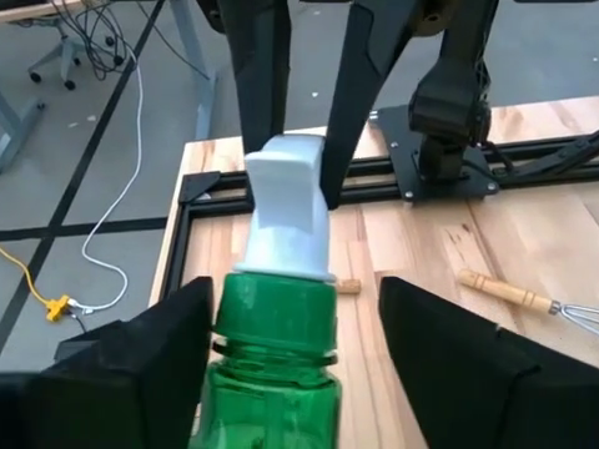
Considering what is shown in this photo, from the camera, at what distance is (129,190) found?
6.296 feet

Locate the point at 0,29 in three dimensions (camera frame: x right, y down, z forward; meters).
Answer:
(-2.634, -1.726, 3.315)

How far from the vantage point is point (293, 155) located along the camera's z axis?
0.312 ft

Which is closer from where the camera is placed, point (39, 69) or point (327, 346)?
point (327, 346)

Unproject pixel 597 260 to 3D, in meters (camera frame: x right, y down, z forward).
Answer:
(0.343, 0.041, 0.497)

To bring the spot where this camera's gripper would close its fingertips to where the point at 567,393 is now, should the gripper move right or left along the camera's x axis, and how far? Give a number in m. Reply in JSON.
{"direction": "right", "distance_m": 0.032}

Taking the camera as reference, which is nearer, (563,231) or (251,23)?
(251,23)

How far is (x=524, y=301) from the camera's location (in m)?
0.452

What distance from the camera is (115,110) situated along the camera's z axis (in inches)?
94.15

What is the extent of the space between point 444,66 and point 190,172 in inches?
15.78

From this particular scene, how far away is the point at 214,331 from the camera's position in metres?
0.097

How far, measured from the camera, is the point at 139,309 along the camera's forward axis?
58.06 inches

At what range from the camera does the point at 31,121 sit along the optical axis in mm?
2387

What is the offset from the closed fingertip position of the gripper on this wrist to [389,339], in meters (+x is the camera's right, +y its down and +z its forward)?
(0.022, 0.008, -0.008)

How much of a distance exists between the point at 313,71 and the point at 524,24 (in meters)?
1.325

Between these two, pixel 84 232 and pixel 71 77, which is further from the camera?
pixel 71 77

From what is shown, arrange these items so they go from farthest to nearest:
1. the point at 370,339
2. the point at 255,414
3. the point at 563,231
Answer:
the point at 563,231 → the point at 370,339 → the point at 255,414

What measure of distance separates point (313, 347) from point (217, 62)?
2.821m

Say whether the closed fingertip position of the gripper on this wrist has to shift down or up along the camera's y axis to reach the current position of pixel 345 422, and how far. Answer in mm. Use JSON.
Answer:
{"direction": "down", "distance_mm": 175}

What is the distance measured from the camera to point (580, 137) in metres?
0.606

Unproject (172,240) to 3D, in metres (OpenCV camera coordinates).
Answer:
(-0.178, 0.022, 0.551)

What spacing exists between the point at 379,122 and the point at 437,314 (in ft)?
2.033

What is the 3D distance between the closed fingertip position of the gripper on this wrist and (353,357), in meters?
0.359

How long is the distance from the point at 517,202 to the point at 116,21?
332.2 centimetres

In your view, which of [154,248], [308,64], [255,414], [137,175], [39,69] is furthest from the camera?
[39,69]

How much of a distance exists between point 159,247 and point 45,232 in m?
0.596

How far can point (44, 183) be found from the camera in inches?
78.93
